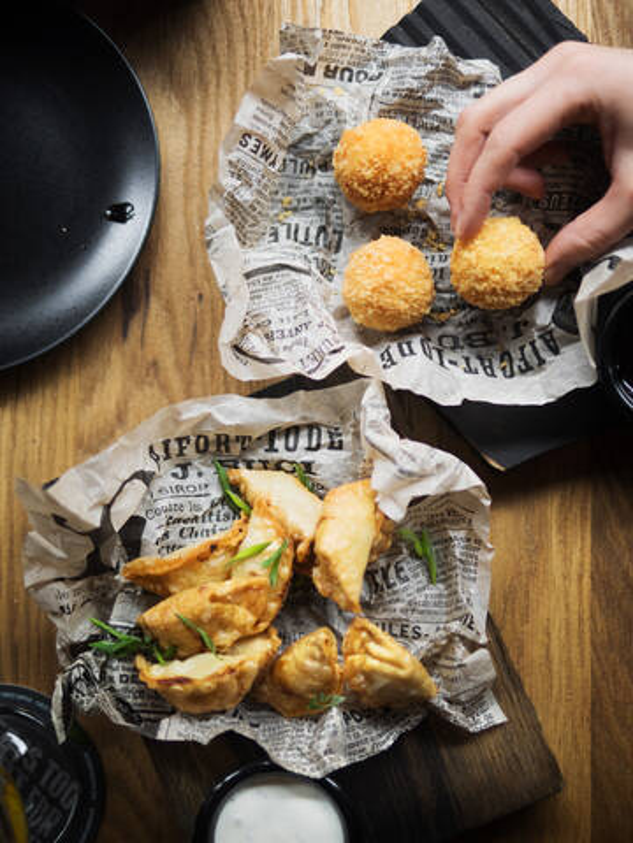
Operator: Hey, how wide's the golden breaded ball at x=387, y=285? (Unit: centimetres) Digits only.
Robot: 4.4
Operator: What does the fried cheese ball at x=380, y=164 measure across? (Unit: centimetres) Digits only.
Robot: 4.3
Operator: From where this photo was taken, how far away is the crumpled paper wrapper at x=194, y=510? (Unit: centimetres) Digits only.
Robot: 61.8
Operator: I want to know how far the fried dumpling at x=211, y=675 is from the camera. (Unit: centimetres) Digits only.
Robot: 57.1
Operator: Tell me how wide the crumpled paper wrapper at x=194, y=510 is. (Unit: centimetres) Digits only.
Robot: 22.5
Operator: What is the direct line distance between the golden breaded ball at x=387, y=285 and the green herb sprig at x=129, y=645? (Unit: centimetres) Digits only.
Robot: 21.1
